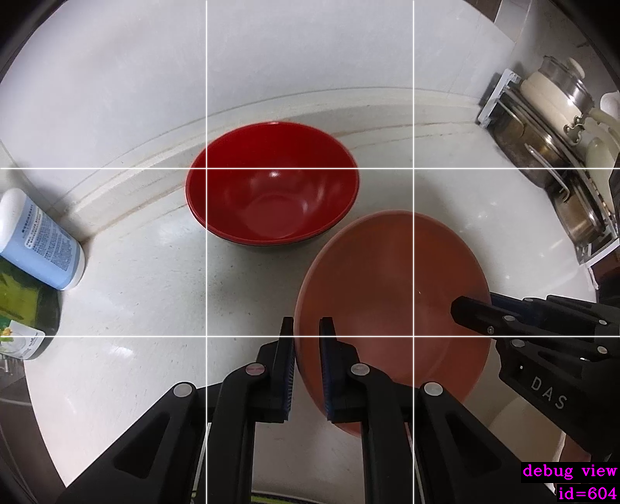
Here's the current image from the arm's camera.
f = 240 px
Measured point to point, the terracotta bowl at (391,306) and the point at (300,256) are 8.5 centimetres apart.
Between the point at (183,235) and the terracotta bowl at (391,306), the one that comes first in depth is the terracotta bowl at (391,306).
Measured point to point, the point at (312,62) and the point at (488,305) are 25.5 centimetres apart.
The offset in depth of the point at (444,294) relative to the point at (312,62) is -3.9 centimetres.
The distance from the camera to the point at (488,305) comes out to 10.2 centimetres.
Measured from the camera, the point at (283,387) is 7.2 centimetres away.
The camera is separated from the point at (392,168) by 25.0 centimetres.
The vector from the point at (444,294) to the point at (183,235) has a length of 21.9 centimetres.
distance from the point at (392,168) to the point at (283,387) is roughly 25.7 centimetres
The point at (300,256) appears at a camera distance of 19.7 centimetres.
